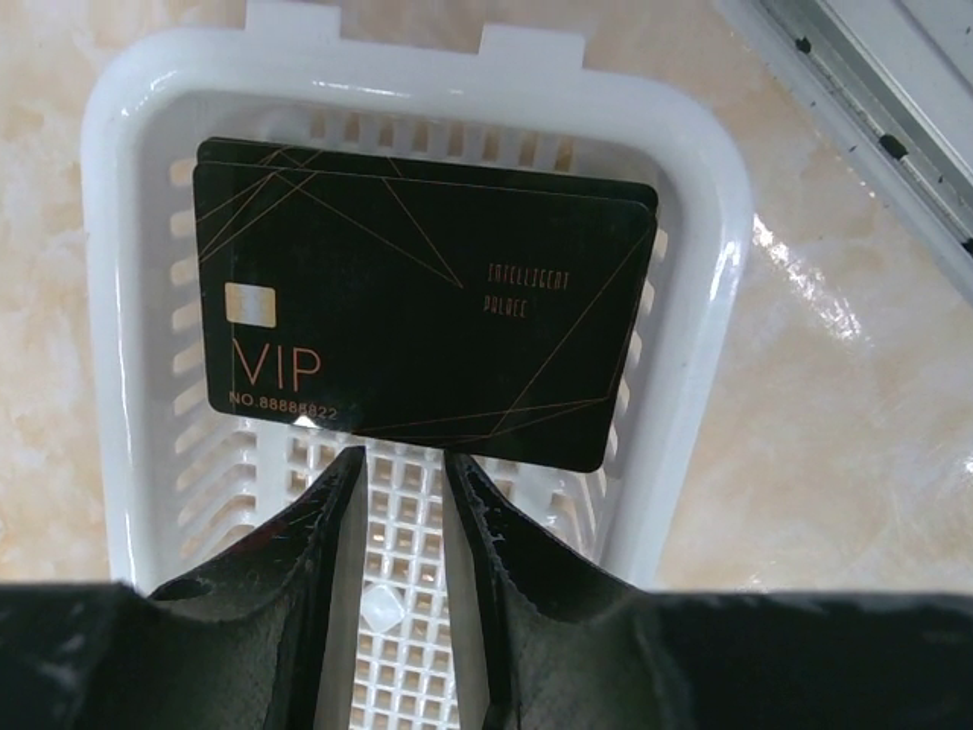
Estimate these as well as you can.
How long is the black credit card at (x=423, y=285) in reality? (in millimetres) 86mm
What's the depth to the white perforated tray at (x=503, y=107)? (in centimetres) 9.5cm
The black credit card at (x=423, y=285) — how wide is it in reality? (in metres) 0.057m
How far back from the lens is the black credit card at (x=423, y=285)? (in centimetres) 12.6cm
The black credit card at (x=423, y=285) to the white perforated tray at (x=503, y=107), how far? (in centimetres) 4.0cm
